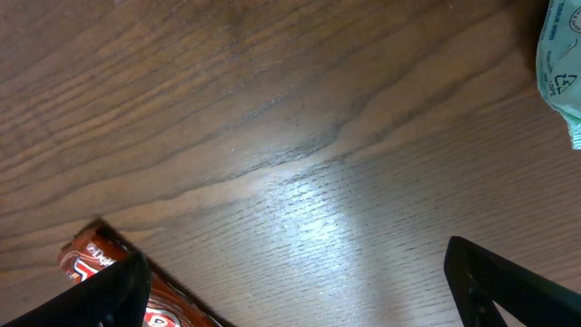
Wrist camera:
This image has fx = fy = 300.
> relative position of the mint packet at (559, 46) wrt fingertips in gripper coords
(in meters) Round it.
0.13m to the right, 0.06m up, 0.08m forward
